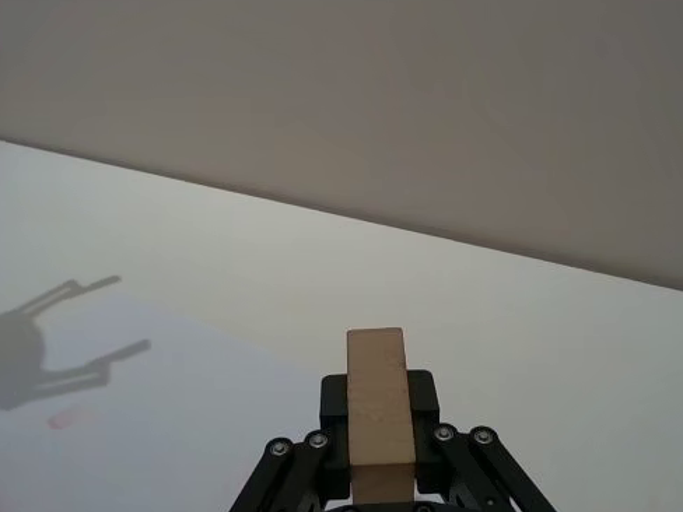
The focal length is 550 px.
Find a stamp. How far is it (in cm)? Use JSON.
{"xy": [375, 368], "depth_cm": 15.6}
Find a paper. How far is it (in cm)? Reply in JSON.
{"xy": [84, 472], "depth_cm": 28.1}
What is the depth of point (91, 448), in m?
0.292
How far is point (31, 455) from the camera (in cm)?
29.0
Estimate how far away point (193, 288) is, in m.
0.392
